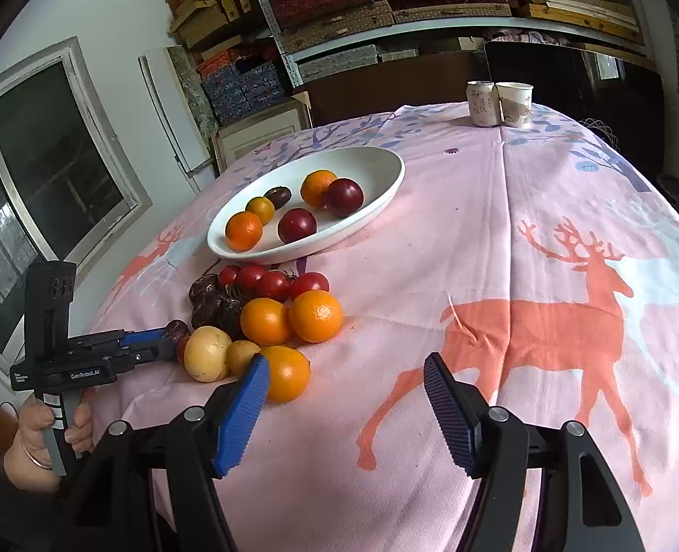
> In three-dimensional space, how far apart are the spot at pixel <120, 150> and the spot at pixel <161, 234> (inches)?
41.4 inches.
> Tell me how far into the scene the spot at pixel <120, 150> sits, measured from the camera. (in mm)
1013 millimetres.
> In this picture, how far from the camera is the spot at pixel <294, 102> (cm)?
121.1 centimetres.
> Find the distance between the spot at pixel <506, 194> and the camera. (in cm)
25.9 centimetres.
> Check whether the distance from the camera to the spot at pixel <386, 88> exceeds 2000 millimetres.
No.
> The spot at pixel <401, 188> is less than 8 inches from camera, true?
No.
